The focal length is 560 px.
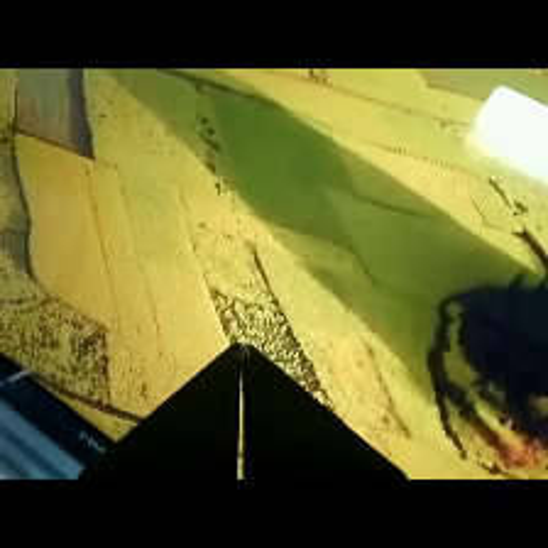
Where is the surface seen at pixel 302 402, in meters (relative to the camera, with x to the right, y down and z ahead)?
(0.014, 0.022, 0.125)

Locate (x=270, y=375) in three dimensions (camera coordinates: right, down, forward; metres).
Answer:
(0.008, 0.018, 0.139)

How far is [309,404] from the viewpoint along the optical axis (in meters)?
0.121

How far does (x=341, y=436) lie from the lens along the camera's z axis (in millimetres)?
110

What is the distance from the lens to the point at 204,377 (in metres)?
0.137

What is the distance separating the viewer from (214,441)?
0.110 metres

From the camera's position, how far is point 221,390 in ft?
0.427

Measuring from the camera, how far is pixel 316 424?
11.4 centimetres

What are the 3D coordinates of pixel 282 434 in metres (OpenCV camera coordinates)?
(0.009, 0.025, 0.109)

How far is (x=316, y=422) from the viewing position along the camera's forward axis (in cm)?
11.5

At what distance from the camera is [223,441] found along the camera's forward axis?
0.121 metres

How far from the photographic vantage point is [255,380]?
5.37 inches
